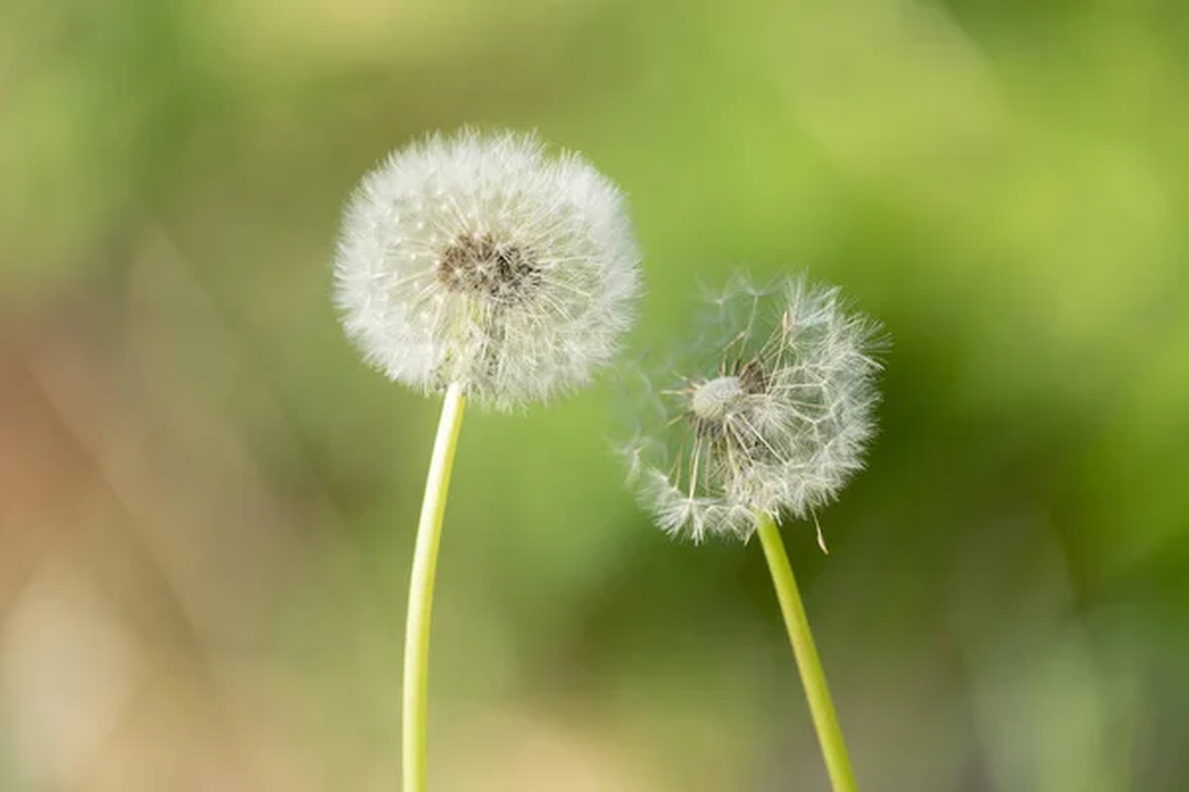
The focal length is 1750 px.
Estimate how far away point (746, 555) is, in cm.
32.0
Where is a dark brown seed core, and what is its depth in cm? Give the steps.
Position in the image: (488, 268)
Endpoints: (438, 260), (540, 278)
Span in the image = √((540 − 438)² + (278 − 260)²) = 104 px
Real span ≈ 1.5 cm
Distance = focal length × real span / span in the image = 1750 × 1.5 / 104 = 25.2 cm
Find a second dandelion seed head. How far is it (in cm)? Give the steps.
Position in the image: (761, 414)
Endpoints: (668, 531), (845, 311)
Span in the image = √((845 − 668)² + (531 − 311)²) = 282 px
Real span ≈ 4.2 cm
Distance = focal length × real span / span in the image = 1750 × 4.2 / 282 = 26.1 cm
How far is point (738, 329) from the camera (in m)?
0.271
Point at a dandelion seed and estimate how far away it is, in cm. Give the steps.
Position in the image: (486, 270)
Endpoints: (339, 250), (637, 286)
Span in the image = √((637 − 339)² + (286 − 250)²) = 300 px
Real span ≈ 4.4 cm
Distance = focal length × real span / span in the image = 1750 × 4.4 / 300 = 25.7 cm
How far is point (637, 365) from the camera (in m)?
0.274
